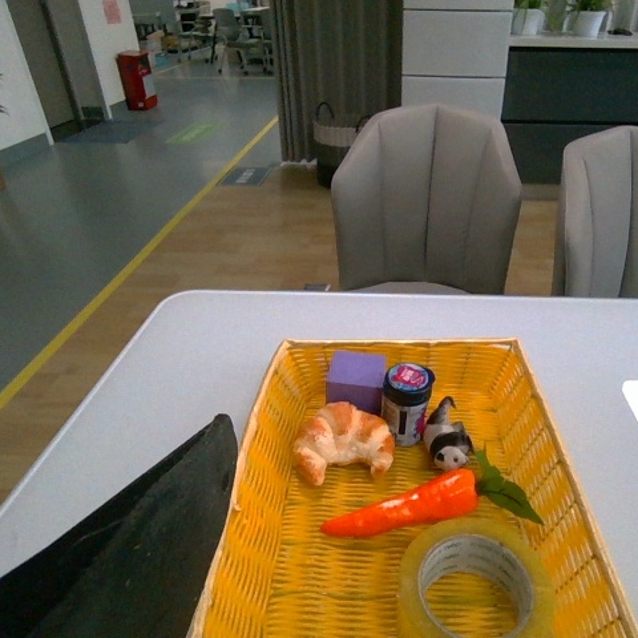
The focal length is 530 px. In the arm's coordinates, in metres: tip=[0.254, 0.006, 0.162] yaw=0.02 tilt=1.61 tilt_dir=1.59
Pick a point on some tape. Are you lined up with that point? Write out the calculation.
Tape: pixel (476, 580)
Where the gripper would land if lowered vertically: below the image
Gap right in the image ≈ 0.067 m
Gap up in the image ≈ 0.203 m
Image right, in the arm's axes = (cos(yaw), sin(yaw)) = (cos(0.02), sin(0.02)) = (1.000, 0.020)
Image up, in the arm's axes = (-sin(yaw), cos(yaw)) = (-0.020, 1.000)
Move = gap right × image right + gap up × image up = 0.067 × (1.000, 0.020) + 0.203 × (-0.020, 1.000) = (0.063, 0.204) m
Goal = tip + move = (0.254, 0.006) + (0.063, 0.204) = (0.317, 0.210) m
Distance to move = √(0.063² + 0.204²) = 0.214 m
Lined up (within 0.02 m)? 0.214 ≥ 0.02, so no
